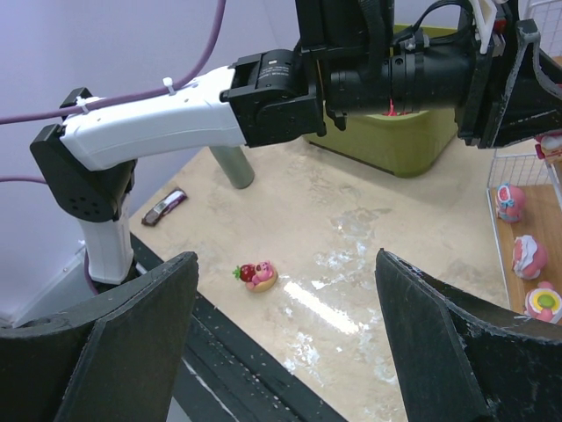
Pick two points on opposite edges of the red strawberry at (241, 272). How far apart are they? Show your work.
True span ≈ 4.0 cm
Opposite edges: (233, 272), (255, 272)
Apparent span = 255 − 233 = 22 px
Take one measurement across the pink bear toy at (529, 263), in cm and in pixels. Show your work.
True span ≈ 5.9 cm
Opposite edges: (529, 279), (531, 236)
Apparent span = √((531 − 529)² + (279 − 236)²) = 43 px
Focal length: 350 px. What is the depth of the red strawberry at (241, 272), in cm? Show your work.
Distance from the camera = focal length × true span ÷ apparent span = 350 × 4.0 ÷ 22 = 63.6 cm
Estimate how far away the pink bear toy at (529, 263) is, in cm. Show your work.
Distance from the camera = focal length × true span ÷ apparent span = 350 × 5.9 ÷ 43 = 48.0 cm
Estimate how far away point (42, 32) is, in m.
0.649
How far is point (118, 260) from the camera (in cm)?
53.3
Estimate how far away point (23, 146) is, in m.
0.692
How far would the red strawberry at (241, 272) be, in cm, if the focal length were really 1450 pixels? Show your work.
Distance from the camera = focal length × true span ÷ apparent span = 1450 × 4.0 ÷ 22 = 263.6 cm
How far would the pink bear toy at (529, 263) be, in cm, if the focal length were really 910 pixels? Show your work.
Distance from the camera = focal length × true span ÷ apparent span = 910 × 5.9 ÷ 43 = 124.9 cm
